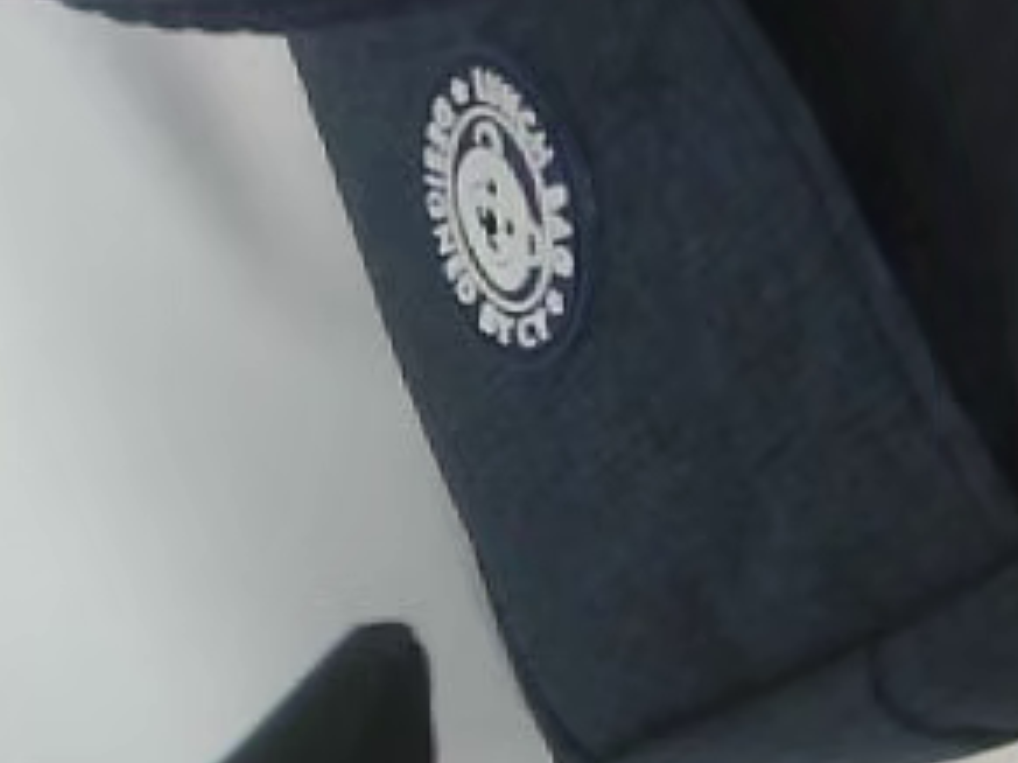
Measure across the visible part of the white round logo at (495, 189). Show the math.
True size ≈ 3.4 cm
Endpoints: (467, 72), (535, 347)
Size in pixels = √((535 - 467)² + (347 - 72)²) = 283 px
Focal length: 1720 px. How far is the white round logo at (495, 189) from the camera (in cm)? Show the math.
Distance = focal length · true size / size in pixels = 1720 · 3.4 / 283 = 20.7 cm
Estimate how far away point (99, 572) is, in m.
0.258
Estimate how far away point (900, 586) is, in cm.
16.1
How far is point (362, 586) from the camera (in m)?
0.263
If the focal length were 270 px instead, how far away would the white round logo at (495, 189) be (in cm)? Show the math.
Distance = focal length · true size / size in pixels = 270 · 3.4 / 283 = 3.2 cm
